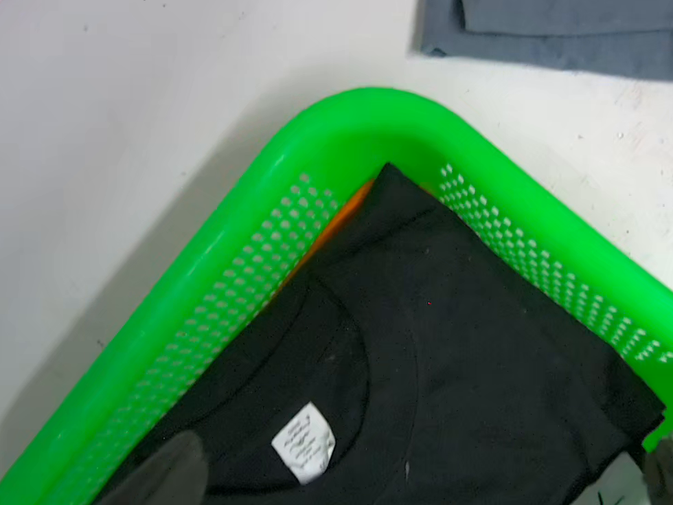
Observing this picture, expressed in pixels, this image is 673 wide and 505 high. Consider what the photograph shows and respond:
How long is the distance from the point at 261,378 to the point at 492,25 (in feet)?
0.785

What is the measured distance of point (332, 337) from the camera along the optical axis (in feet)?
0.890

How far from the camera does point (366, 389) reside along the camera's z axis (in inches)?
10.64

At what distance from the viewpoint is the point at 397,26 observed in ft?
0.998

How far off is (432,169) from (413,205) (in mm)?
33

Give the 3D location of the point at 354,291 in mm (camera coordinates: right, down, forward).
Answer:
(12, 19, 262)

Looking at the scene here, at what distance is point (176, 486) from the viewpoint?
97 mm

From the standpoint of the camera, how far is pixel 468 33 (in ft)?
0.912

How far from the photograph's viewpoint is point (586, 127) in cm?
26.0

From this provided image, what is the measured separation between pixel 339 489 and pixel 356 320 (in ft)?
0.286

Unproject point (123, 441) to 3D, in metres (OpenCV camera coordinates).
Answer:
(-0.106, 0.090, 0.282)

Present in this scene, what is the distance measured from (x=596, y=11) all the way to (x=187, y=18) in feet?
0.959

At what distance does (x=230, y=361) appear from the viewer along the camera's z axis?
289 mm

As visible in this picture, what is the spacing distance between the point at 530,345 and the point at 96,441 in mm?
216

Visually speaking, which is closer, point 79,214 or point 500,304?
point 500,304

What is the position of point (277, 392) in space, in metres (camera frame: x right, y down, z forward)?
(-0.029, 0.072, 0.281)

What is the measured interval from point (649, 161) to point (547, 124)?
0.066m

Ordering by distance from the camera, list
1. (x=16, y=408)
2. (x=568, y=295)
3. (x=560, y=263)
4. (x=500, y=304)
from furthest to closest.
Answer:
1. (x=16, y=408)
2. (x=500, y=304)
3. (x=568, y=295)
4. (x=560, y=263)

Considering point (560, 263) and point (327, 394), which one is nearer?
point (560, 263)

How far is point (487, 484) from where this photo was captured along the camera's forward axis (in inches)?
9.78

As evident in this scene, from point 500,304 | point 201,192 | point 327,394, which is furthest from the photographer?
point 201,192

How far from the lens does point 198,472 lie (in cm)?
10.6
